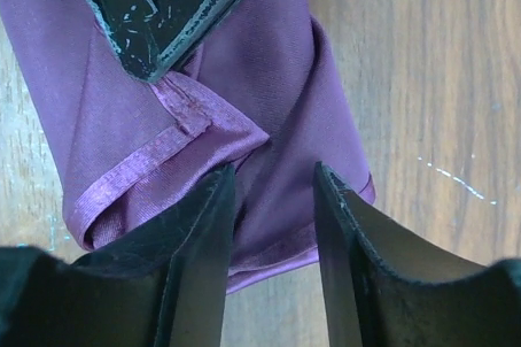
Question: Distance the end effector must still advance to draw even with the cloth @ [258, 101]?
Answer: about 0.023 metres

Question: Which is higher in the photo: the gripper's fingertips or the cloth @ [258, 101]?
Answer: the cloth @ [258, 101]

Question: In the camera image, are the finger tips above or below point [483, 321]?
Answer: above

